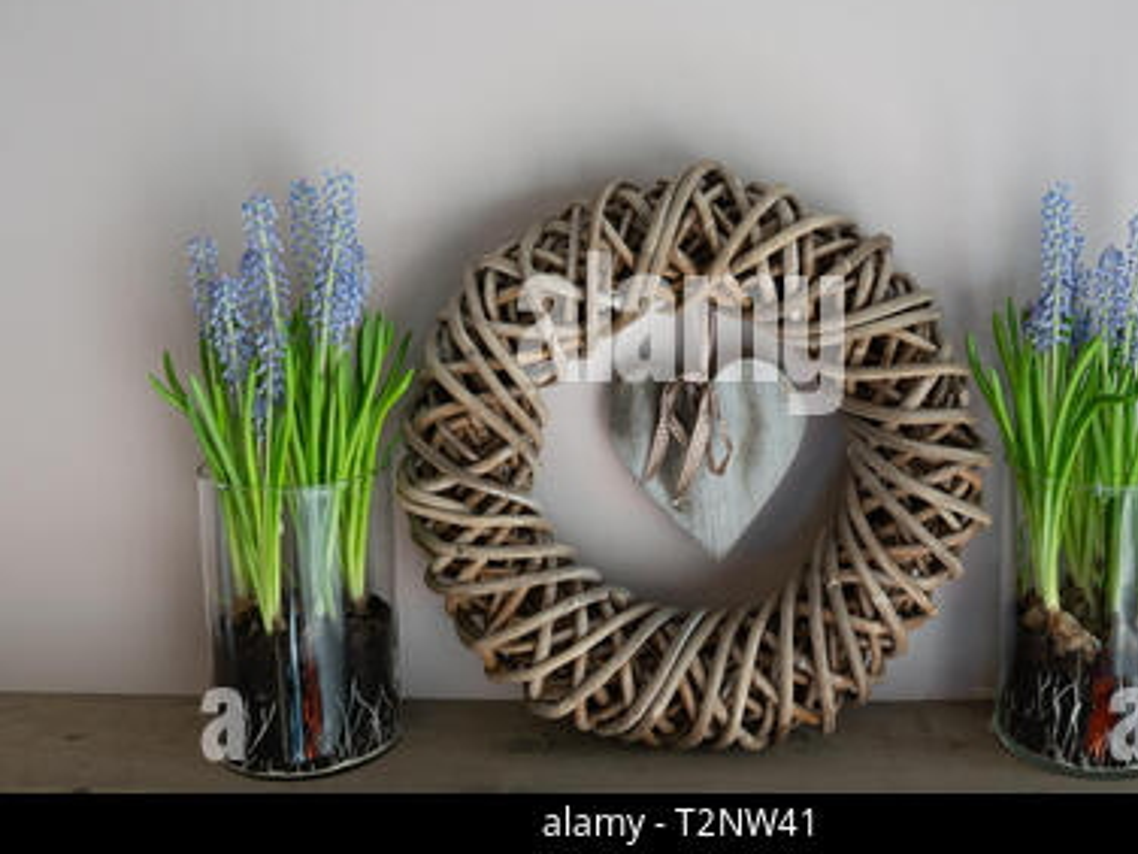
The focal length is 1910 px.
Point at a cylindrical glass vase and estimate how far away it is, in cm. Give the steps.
Position in the image: (301, 622)
Endpoints: (292, 489), (313, 773)
Span in pixels = sqrt((313 - 292)**2 + (773 - 489)**2) = 285 px
True span ~ 14.5 cm
Distance = focal length * true span / span in pixels = 1910 * 14.5 / 285 = 97.2 cm
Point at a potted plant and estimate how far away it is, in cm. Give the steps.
Position in the image: (298, 483)
Endpoints: (292, 192), (310, 773)
Span in pixels = sqrt((310 - 292)**2 + (773 - 192)**2) = 581 px
True span ~ 29.6 cm
Distance = focal length * true span / span in pixels = 1910 * 29.6 / 581 = 97.3 cm
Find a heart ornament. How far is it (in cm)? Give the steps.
Position in the image: (709, 446)
Endpoints: (615, 446), (800, 443)
Span in pixels = sqrt((800 - 615)**2 + (446 - 443)**2) = 185 px
True span ~ 9.8 cm
Distance = focal length * true span / span in pixels = 1910 * 9.8 / 185 = 101.2 cm
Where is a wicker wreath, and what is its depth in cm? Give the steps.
Position in the image: (603, 619)
Endpoints: (416, 522), (979, 443)
Span in pixels = sqrt((979 - 416)**2 + (522 - 443)**2) = 569 px
True span ~ 28.8 cm
Distance = focal length * true span / span in pixels = 1910 * 28.8 / 569 = 96.7 cm
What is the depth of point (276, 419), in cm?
96.9
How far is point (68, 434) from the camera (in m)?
1.056
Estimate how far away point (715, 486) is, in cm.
102.1
